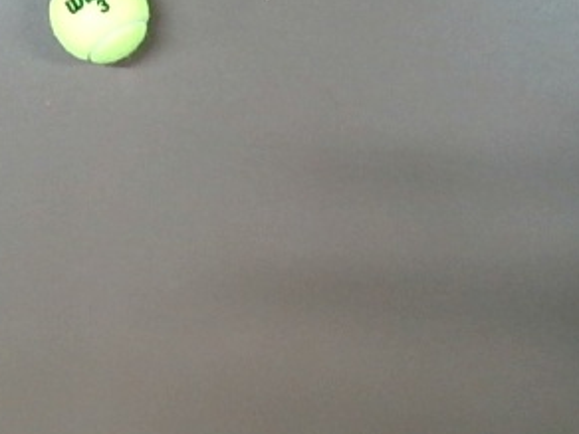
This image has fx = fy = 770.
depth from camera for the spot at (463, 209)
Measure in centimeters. 62.1 cm
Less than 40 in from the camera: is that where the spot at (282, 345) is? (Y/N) Y
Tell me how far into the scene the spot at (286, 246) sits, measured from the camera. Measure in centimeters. 61.1 cm
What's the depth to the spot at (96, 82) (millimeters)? 566 mm
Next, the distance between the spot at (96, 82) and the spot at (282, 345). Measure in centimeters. 25.6 cm
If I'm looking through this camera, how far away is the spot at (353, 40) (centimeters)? 58.3 cm
